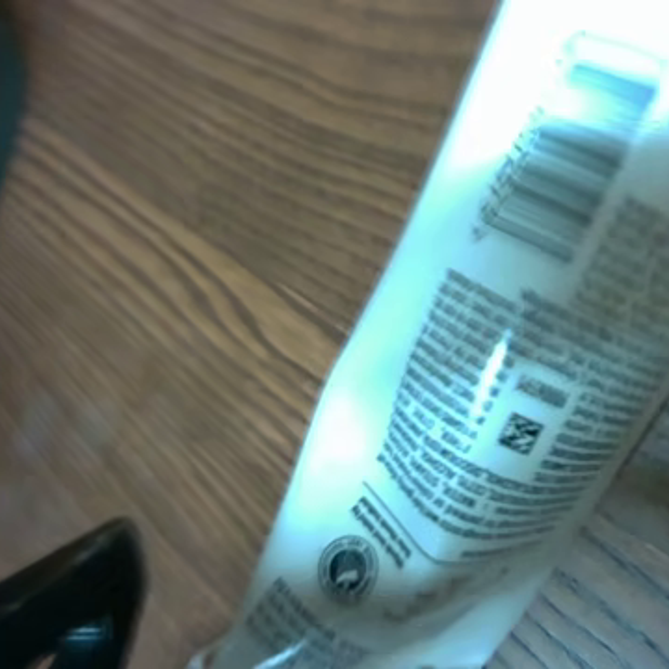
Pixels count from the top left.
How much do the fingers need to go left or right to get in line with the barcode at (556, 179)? 1.6 centimeters to the right
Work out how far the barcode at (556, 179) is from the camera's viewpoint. 6.8 centimeters
